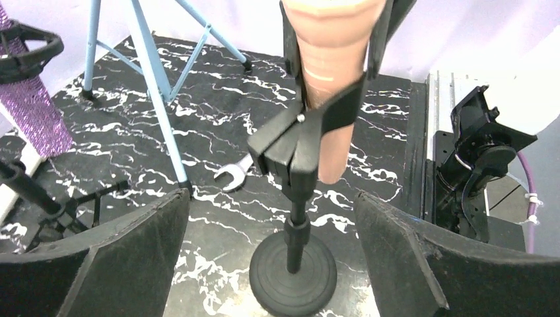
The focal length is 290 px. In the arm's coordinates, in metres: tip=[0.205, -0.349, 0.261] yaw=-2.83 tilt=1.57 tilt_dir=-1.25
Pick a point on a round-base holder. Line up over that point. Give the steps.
Round-base holder: at (292, 272)
Spot straight below the gripper: (275, 306)
Gap right in the image ≈ 0.022 m
Gap up in the image ≈ 0.037 m
Image right, in the arm's axes = (cos(yaw), sin(yaw)) = (cos(-2.83), sin(-2.83)) = (-0.952, -0.307)
Image up, in the arm's axes = (-sin(yaw), cos(yaw)) = (0.307, -0.952)
Move = gap right · image right + gap up · image up = 0.022 · (-0.952, -0.307) + 0.037 · (0.307, -0.952) = (-0.010, -0.042) m
Goal = tip + move = (0.205, -0.349) + (-0.010, -0.042) = (0.195, -0.391) m
Length of the move = √((-0.010)² + (-0.042)²) = 0.043 m
Lined up before moving (within 0.02 m)? 0.043 ≥ 0.02, so no
